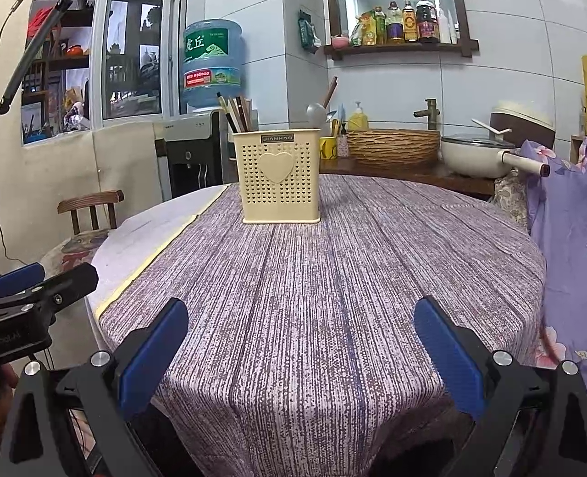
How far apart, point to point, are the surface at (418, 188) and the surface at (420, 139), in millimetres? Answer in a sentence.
A straight line from the surface at (418, 188) to the surface at (420, 139) would be 302mm long.
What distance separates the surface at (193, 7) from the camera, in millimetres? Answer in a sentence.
The image puts the surface at (193, 7) at a depth of 1015mm.
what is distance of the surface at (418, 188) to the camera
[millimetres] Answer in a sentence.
The depth of the surface at (418, 188) is 675mm.
